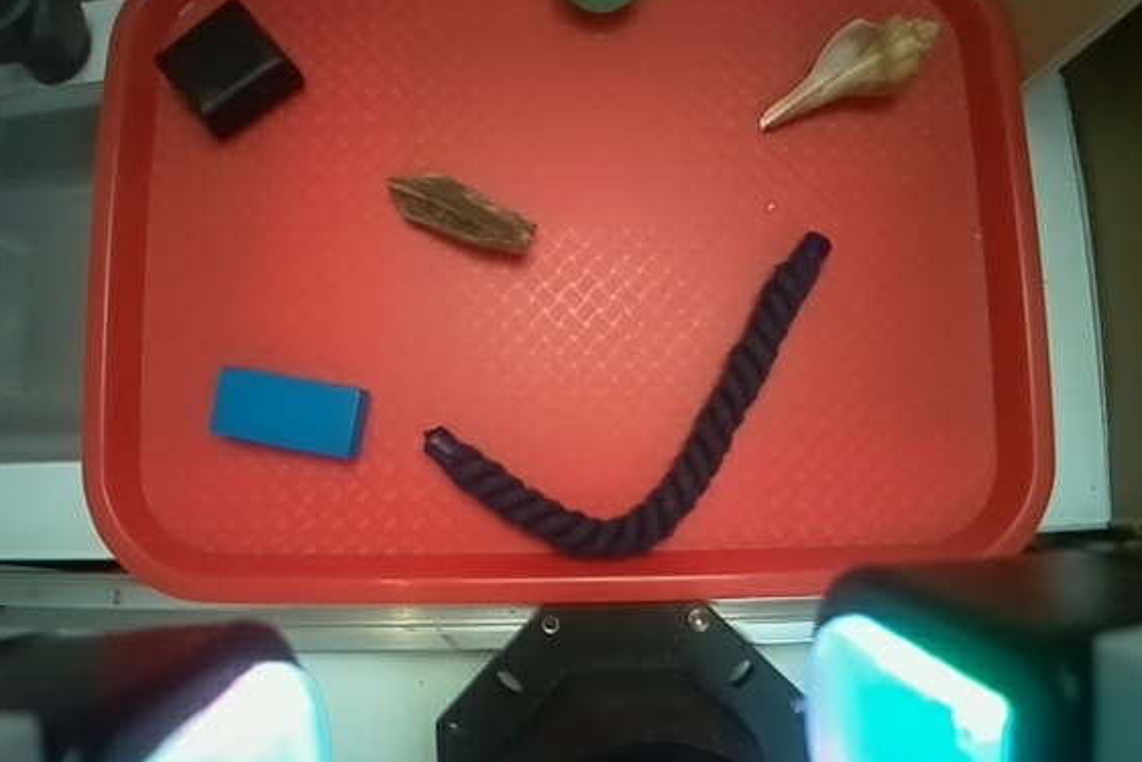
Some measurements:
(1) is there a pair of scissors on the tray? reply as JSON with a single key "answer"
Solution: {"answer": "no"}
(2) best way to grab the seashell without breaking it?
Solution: Grip it lightly across the thicker body and keep pressure off the thin pointed end.
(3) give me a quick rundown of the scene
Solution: A red textured tray holds a dark twisted rope, a blue block, a black block, a brown piece that looks like wood or bark, and a pale spiral seashell. Part of a round green object shows at the top edge. Two gripper fingers, one glowing cyan, and a black mounting plate are visible along the bottom.
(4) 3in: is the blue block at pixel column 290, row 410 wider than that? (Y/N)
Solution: N
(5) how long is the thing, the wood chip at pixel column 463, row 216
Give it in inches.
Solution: I'd say 2.7in.
